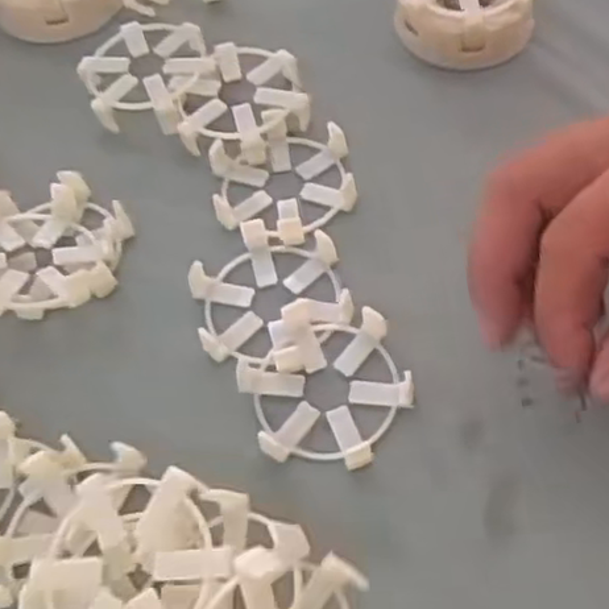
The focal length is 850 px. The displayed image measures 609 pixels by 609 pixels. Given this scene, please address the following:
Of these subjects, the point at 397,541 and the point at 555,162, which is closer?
the point at 555,162

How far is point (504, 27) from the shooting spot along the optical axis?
14.45 inches

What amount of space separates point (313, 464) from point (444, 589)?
60 mm

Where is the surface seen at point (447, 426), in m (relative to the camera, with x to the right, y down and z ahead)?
(0.050, 0.043, 0.296)

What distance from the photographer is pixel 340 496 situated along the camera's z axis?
11.24 inches

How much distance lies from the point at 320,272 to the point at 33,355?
0.110 m

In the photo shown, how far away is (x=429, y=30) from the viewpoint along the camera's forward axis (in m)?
0.370

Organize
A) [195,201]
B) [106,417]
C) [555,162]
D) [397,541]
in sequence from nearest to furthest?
[555,162], [397,541], [106,417], [195,201]

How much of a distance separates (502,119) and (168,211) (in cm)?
14.9

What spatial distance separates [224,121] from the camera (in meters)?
0.361

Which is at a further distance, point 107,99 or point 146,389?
point 107,99

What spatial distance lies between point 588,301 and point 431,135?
5.85 inches

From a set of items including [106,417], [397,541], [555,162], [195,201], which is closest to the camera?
[555,162]

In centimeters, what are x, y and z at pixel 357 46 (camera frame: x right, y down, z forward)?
(2.5, -11.9, 39.0)

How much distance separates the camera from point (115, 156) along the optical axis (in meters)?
0.373

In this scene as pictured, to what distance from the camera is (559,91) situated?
0.370 metres

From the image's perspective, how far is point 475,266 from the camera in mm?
262

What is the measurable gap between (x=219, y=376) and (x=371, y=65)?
16.2 cm

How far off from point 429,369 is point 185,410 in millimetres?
89

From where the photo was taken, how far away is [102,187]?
365mm

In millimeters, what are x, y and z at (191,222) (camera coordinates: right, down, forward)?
(-44, -33, 348)

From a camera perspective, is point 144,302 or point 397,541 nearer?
point 397,541

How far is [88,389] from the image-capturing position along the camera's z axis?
0.319 metres
